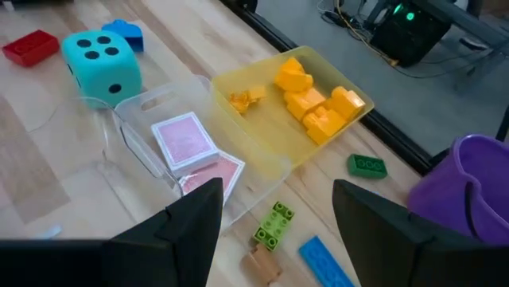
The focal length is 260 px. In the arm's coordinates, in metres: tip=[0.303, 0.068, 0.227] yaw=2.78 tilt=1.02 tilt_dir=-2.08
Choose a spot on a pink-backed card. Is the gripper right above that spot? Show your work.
Pink-backed card: pixel (189, 151)
Where the gripper would land: (212, 283)
Error right in the picture ≈ -0.050 m
Error up in the picture ≈ 0.149 m
Picture right, in the arm's axes = (cos(yaw), sin(yaw)) = (cos(2.78), sin(2.78)) = (-0.935, 0.354)
Picture up, in the arm's axes = (-sin(yaw), cos(yaw)) = (-0.354, -0.935)
Move = error right * picture right + error up * picture up = -0.050 * (-0.935, 0.354) + 0.149 * (-0.354, -0.935) = (-0.006, -0.157) m
Target = tip + move = (0.303, 0.068) + (-0.006, -0.157) = (0.297, -0.089) m
Distance to move = sqrt((-0.006)^2 + (-0.157)^2) = 0.157 m
Lined up (within 0.02 m)? 0.157 >= 0.02, so no
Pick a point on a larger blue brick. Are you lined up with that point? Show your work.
Larger blue brick: pixel (324, 266)
Where the gripper would land: (212, 283)
Error right in the picture ≈ 0.142 m
Error up in the picture ≈ 0.025 m
Picture right, in the arm's axes = (cos(yaw), sin(yaw)) = (cos(2.78), sin(2.78)) = (-0.935, 0.354)
Picture up, in the arm's axes = (-sin(yaw), cos(yaw)) = (-0.354, -0.935)
Move = error right * picture right + error up * picture up = 0.142 * (-0.935, 0.354) + 0.025 * (-0.354, -0.935) = (-0.142, 0.027) m
Target = tip + move = (0.303, 0.068) + (-0.142, 0.027) = (0.161, 0.095) m
Distance to move = sqrt((-0.142)^2 + 0.027^2) = 0.145 m
Lined up (within 0.02 m)? 0.145 >= 0.02, so no
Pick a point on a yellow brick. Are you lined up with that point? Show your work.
Yellow brick: pixel (345, 102)
Where the gripper would land: (212, 283)
Error right in the picture ≈ 0.207 m
Error up in the picture ≈ 0.296 m
Picture right, in the arm's axes = (cos(yaw), sin(yaw)) = (cos(2.78), sin(2.78)) = (-0.935, 0.354)
Picture up, in the arm's axes = (-sin(yaw), cos(yaw)) = (-0.354, -0.935)
Move = error right * picture right + error up * picture up = 0.207 * (-0.935, 0.354) + 0.296 * (-0.354, -0.935) = (-0.298, -0.203) m
Target = tip + move = (0.303, 0.068) + (-0.298, -0.203) = (0.005, -0.135) m
Distance to move = sqrt((-0.298)^2 + (-0.203)^2) = 0.361 m
Lined up (within 0.02 m)? 0.361 >= 0.02, so no
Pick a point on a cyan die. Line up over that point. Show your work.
Cyan die: pixel (99, 58)
Where the gripper would land: (212, 283)
Error right in the picture ≈ -0.184 m
Error up in the picture ≈ 0.241 m
Picture right, in the arm's axes = (cos(yaw), sin(yaw)) = (cos(2.78), sin(2.78)) = (-0.935, 0.354)
Picture up, in the arm's axes = (-sin(yaw), cos(yaw)) = (-0.354, -0.935)
Move = error right * picture right + error up * picture up = -0.184 * (-0.935, 0.354) + 0.241 * (-0.354, -0.935) = (0.087, -0.290) m
Target = tip + move = (0.303, 0.068) + (0.087, -0.290) = (0.390, -0.222) m
Distance to move = sqrt(0.087^2 + (-0.290)^2) = 0.303 m
Lined up before the move (within 0.02 m)? 0.303 >= 0.02, so no
